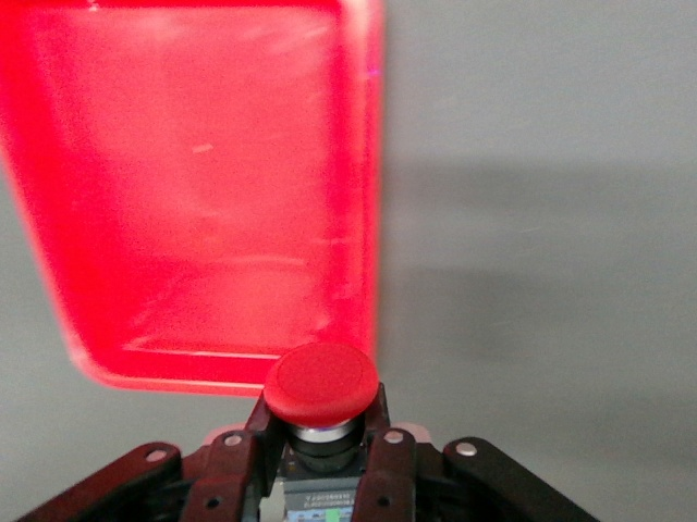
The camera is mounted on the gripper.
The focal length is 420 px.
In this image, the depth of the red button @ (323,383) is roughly 133 millimeters.
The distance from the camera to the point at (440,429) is 417 millimeters.
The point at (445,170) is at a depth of 307 millimeters.
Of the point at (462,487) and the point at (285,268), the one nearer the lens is the point at (462,487).
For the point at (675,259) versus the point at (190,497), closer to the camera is the point at (190,497).
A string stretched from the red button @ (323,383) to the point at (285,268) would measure 225 millimeters.
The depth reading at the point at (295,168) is 313 millimeters.
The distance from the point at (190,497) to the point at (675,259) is 372 millimeters.
